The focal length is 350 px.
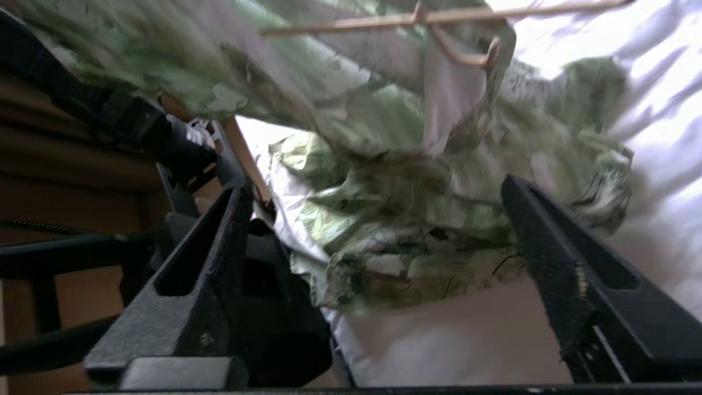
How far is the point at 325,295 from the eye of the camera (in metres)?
0.441

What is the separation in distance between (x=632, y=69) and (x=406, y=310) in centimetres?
36.3

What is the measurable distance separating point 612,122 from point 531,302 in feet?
0.672

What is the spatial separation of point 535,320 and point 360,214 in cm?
22.9

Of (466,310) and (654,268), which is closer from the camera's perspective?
(654,268)

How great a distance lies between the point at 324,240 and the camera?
0.468 meters

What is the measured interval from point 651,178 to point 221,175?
63.9 cm

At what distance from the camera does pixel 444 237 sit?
40.3cm

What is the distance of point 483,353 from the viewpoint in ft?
1.268

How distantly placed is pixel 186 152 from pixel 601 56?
644 millimetres

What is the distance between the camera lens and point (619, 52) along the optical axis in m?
0.368

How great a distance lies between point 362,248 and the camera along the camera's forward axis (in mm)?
445

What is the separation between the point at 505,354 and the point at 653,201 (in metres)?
0.210

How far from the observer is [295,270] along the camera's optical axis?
22.08 inches

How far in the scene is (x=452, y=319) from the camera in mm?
411

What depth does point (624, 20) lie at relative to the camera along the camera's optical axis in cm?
37.3

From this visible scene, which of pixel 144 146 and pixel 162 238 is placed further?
pixel 144 146

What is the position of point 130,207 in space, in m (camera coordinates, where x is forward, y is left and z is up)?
(1.913, 1.215, -0.050)

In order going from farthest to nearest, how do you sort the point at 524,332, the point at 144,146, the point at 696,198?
the point at 144,146
the point at 524,332
the point at 696,198

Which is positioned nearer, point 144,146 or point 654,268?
point 654,268

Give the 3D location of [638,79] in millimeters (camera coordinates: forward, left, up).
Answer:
(354, -292, 120)

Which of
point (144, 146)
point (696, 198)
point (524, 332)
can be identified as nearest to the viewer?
point (696, 198)

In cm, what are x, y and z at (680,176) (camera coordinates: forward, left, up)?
(32.0, -30.3, 2.0)
